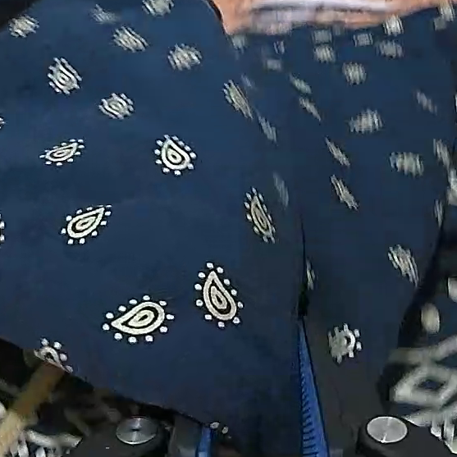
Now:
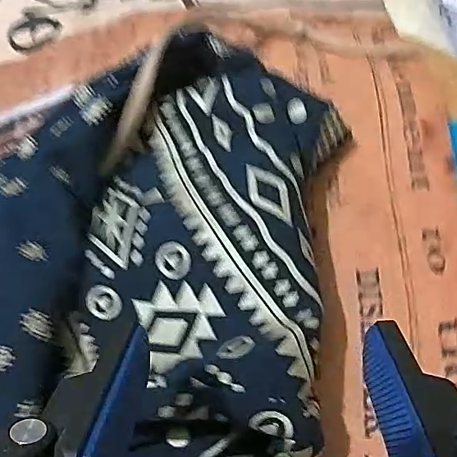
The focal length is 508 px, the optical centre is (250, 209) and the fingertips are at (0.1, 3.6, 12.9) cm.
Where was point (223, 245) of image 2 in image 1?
out of view
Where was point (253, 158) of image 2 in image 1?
out of view
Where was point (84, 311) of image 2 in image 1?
out of view
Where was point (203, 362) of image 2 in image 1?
out of view
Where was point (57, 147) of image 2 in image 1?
[439, 36]
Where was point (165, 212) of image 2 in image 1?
out of view
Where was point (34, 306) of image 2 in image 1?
[440, 140]
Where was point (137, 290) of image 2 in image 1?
out of view
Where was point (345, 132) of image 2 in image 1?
out of view
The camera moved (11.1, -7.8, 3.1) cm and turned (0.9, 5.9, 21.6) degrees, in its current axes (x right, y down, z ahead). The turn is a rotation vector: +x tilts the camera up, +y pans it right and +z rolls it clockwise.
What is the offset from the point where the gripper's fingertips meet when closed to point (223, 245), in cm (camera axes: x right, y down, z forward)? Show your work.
Same point in image 1: out of view, so can't triangulate
Depth ≈ 17.1 cm
Right of the camera = (x - centre x) · depth / focal length = (223 - 250) · 17.1 / 508 = -0.9 cm
Down from the camera = (y - centre y) · depth / focal length = (245 - 209) · 17.1 / 508 = 1.2 cm
Offset = (right, down, depth) - fingertips = (-0.9, 1.2, 17.1) - (0.1, 3.6, 12.9) = (-1.0, -2.4, 4.2) cm
Between the fingers? no
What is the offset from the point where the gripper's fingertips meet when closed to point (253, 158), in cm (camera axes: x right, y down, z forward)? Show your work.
Same point in image 1: out of view, so can't triangulate
Depth ≈ 19.4 cm
Right of the camera = (x - centre x) · depth / focal length = (253 - 250) · 19.4 / 508 = 0.1 cm
Down from the camera = (y - centre y) · depth / focal length = (158 - 209) · 19.4 / 508 = -1.9 cm
Offset = (right, down, depth) - fingertips = (0.1, -1.9, 19.4) - (0.1, 3.6, 12.9) = (0.0, -5.5, 6.5) cm
Between the fingers? no
